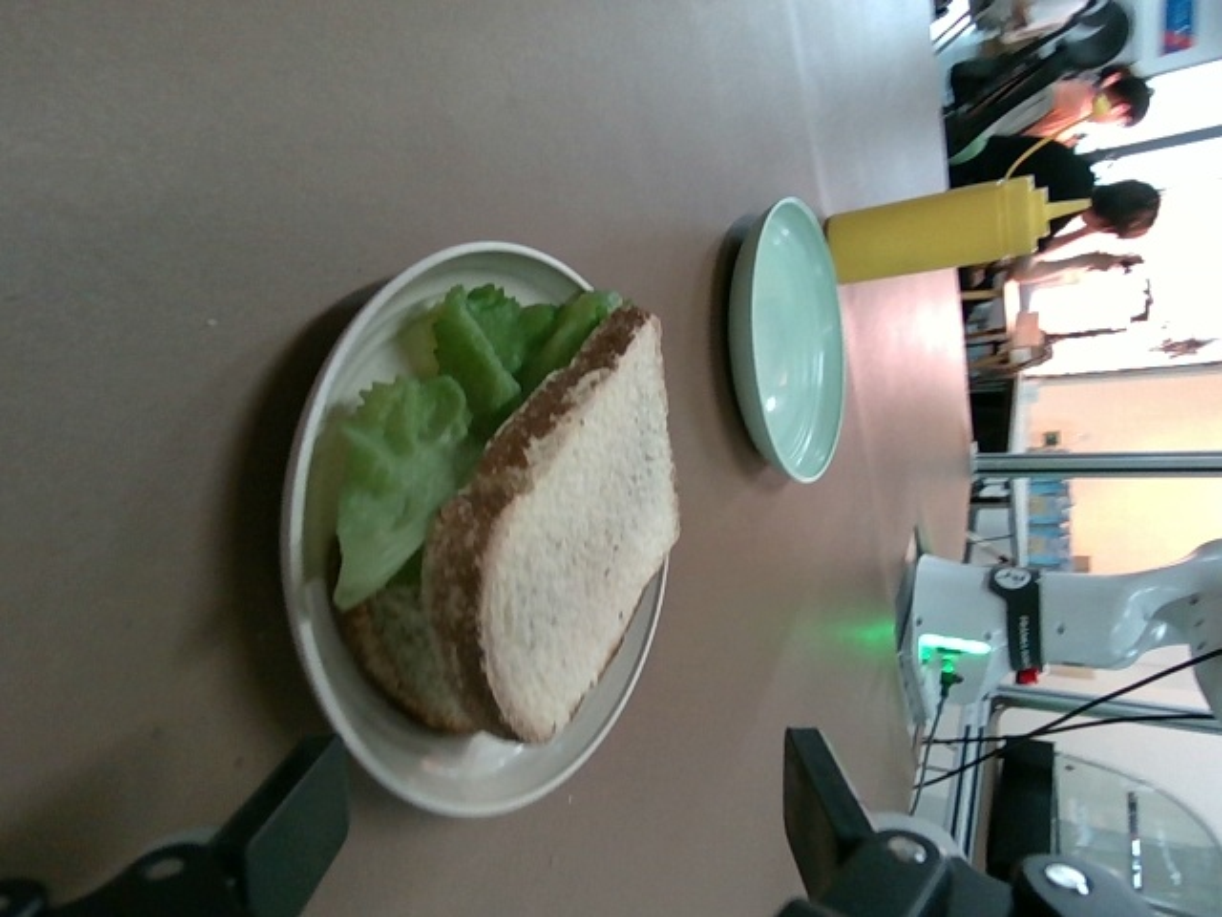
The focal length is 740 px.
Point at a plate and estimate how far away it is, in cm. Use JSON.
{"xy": [787, 335], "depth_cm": 57.0}
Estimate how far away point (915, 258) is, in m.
0.619
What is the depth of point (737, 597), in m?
0.494
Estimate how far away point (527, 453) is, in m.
0.216
